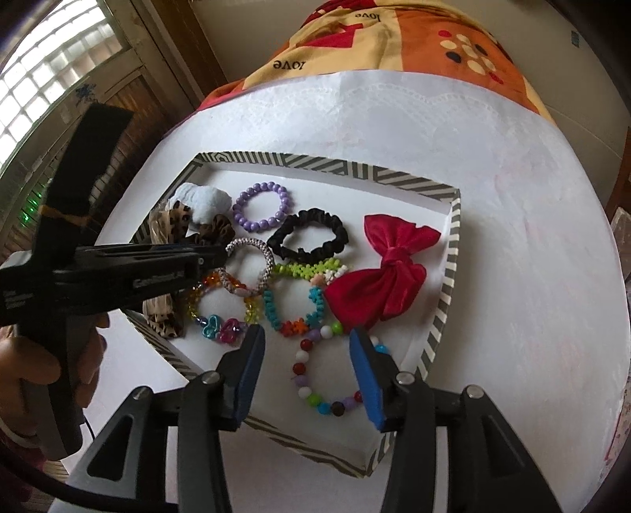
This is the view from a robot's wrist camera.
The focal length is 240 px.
(1) In this picture, how far from the camera is the spot at pixel (145, 293)? In inches, please. Format: JSON
Solution: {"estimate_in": 3.8}
(2) Tell me how far into the scene the spot at pixel (253, 295) sits, measured from the camera. In inches, please. Format: JSON
Solution: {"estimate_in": 7.9}
(3) If I'm looking through this camera, how far away is the spot at pixel (291, 121)? In inches, please. Format: JSON
Solution: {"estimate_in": 10.7}
(4) How far does the camera sit from the spot at pixel (426, 88)? In inches, please. Format: JSON
Solution: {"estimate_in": 8.3}
(5) Which is the more faraway one, the spot at pixel (279, 326) or the spot at pixel (265, 126)? Format: JSON
Solution: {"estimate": "spot at pixel (265, 126)"}
(6) Work out how far the spot at pixel (215, 401) is from the camera's viewpoint. In inches, please. Format: JSON
Solution: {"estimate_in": 2.7}
